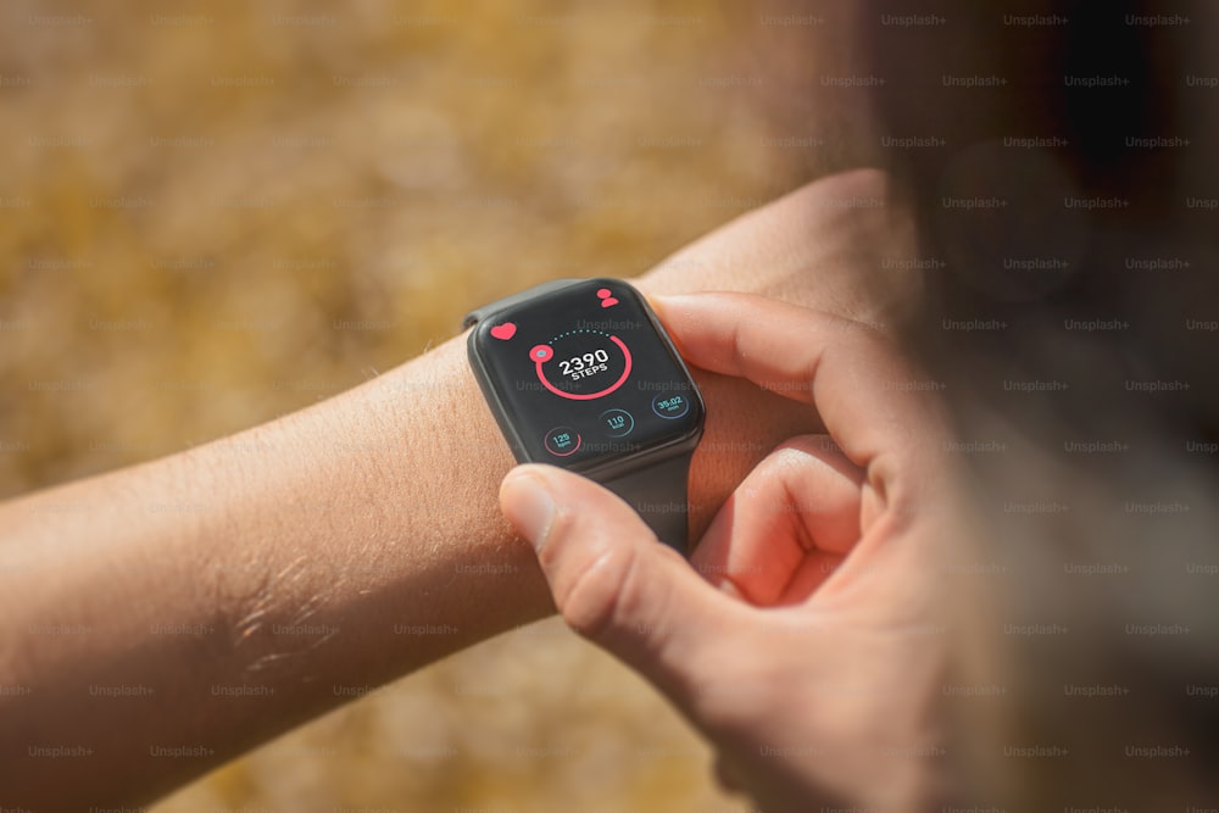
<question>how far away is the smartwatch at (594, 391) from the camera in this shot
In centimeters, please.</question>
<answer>33.1</answer>
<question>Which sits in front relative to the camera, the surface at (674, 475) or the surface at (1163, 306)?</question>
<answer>surface at (1163, 306)</answer>
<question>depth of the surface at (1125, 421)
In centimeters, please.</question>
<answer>27.1</answer>
